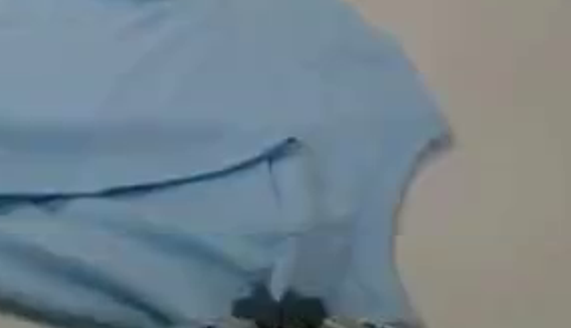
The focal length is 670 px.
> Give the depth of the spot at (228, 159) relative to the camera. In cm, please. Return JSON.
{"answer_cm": 32.6}
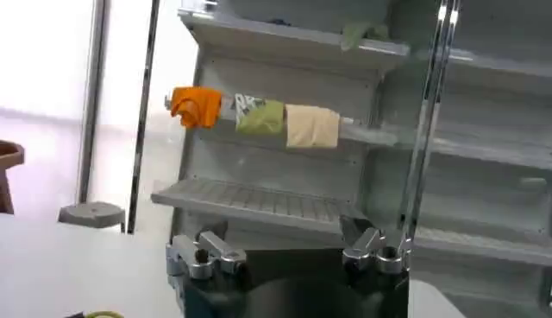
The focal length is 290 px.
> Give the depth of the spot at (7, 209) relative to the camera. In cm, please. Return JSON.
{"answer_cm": 133.9}
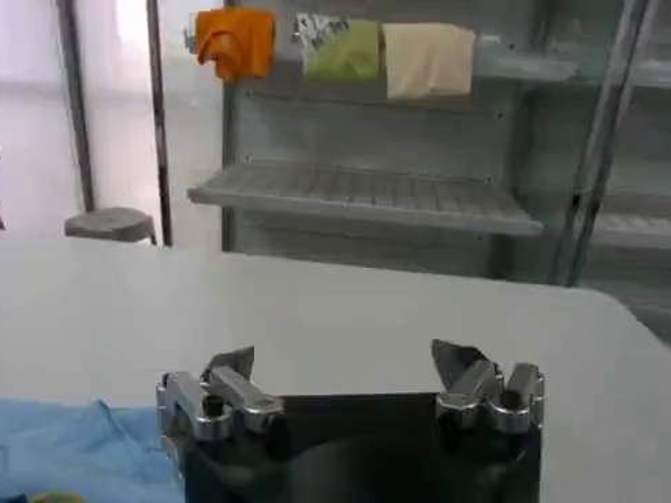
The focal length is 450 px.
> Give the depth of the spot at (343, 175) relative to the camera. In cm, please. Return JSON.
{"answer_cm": 139.3}
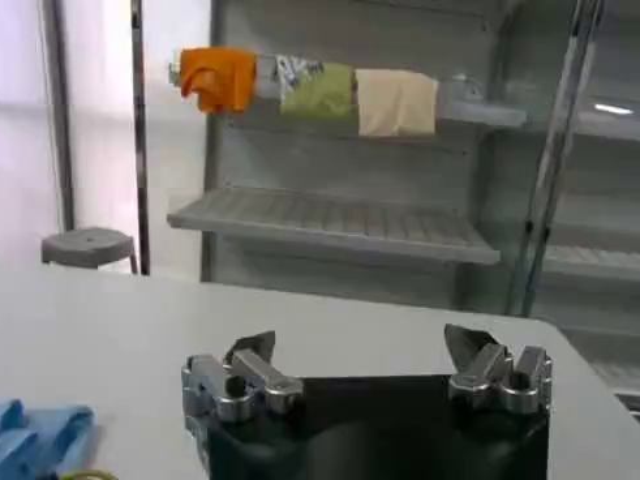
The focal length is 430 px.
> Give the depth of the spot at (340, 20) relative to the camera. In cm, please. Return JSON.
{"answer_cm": 135.8}
